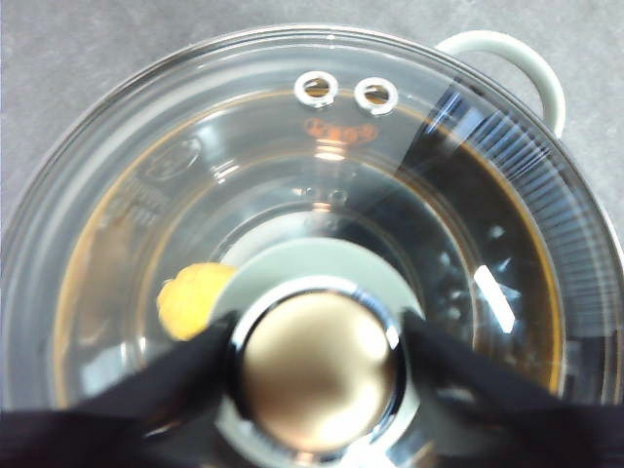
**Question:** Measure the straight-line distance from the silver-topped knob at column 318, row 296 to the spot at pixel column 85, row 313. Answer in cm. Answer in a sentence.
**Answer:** I'd say 13.1 centimeters.

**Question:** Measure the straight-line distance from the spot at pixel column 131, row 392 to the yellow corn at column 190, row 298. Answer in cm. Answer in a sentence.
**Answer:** I'd say 12.3 centimeters.

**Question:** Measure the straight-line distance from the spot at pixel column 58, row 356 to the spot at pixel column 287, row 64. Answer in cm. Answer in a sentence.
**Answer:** I'd say 15.2 centimeters.

